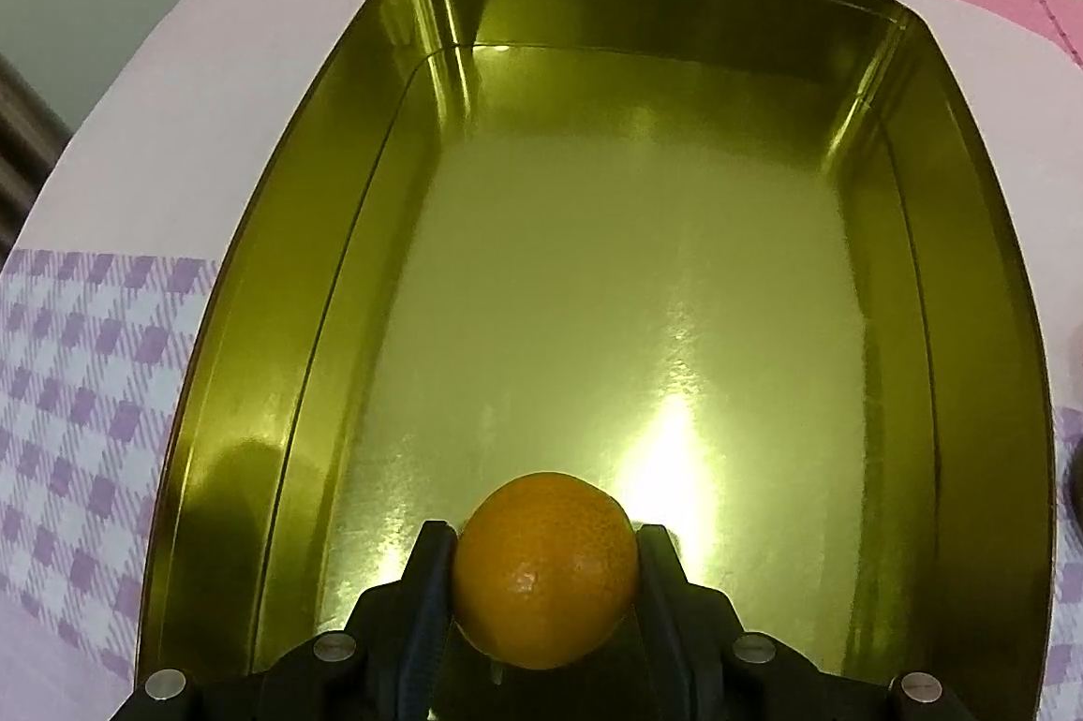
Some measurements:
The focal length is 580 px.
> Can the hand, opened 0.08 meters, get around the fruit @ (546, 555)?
yes
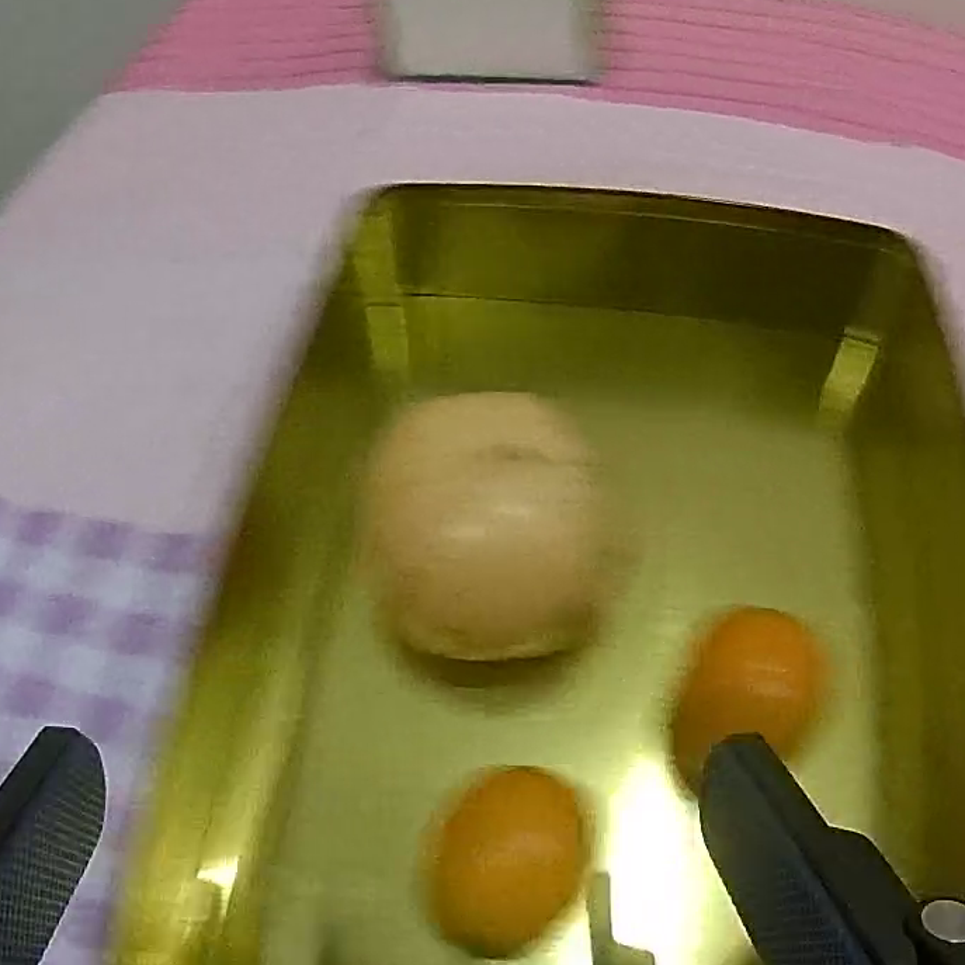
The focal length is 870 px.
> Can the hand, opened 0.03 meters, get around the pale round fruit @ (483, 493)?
no
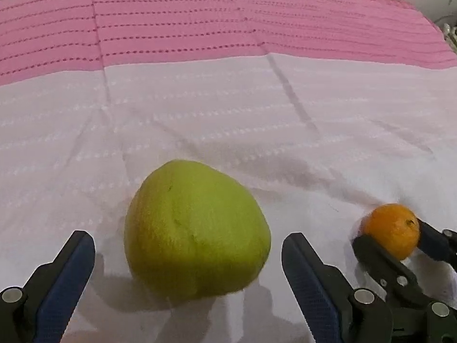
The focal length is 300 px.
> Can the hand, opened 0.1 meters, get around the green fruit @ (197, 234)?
yes
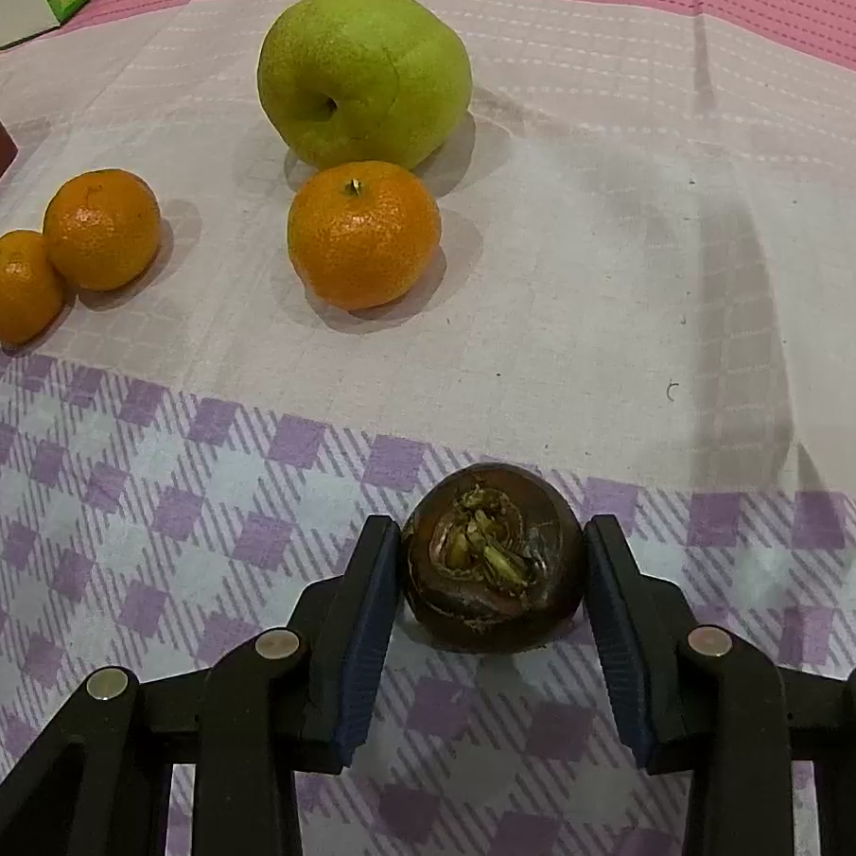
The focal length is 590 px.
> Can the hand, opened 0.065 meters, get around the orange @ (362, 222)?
yes
